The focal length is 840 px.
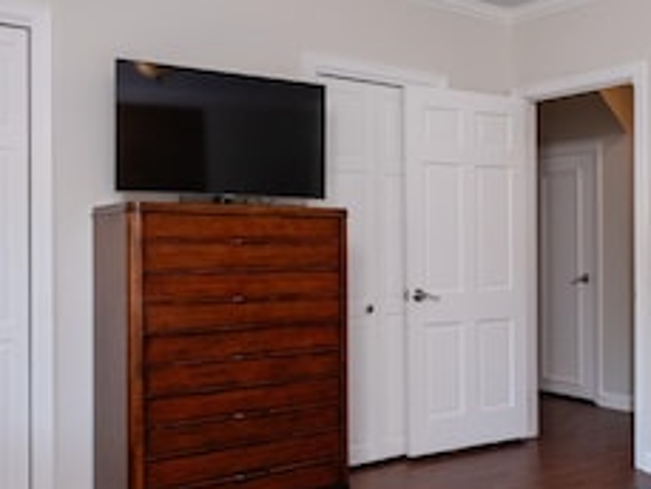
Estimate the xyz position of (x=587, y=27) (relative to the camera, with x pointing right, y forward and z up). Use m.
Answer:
(1.45, 4.42, 1.20)

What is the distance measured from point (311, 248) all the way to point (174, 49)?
3.62ft

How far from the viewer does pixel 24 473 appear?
3.57 m

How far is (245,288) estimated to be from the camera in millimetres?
3479

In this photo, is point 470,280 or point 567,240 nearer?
point 470,280

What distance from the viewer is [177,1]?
153 inches

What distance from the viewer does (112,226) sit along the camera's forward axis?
3.45 meters

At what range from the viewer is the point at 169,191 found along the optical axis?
3.65m

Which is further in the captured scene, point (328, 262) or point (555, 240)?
point (555, 240)

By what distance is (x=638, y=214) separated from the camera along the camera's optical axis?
412 cm

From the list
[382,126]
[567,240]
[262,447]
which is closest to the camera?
[262,447]

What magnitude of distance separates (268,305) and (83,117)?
1.10m

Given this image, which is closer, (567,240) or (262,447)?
(262,447)

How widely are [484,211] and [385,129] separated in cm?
77

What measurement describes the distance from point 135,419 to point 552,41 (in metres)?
3.04

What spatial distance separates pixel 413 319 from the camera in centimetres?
450

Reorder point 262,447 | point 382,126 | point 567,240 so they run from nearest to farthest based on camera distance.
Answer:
1. point 262,447
2. point 382,126
3. point 567,240

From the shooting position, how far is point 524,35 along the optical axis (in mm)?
4846

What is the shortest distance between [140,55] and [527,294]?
2514 millimetres

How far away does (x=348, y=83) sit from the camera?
4374 millimetres

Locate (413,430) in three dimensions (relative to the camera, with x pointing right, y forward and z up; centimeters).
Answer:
(50, 449, -100)

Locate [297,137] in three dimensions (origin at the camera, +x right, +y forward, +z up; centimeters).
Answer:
(-11, 394, 50)

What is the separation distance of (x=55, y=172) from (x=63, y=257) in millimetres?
349
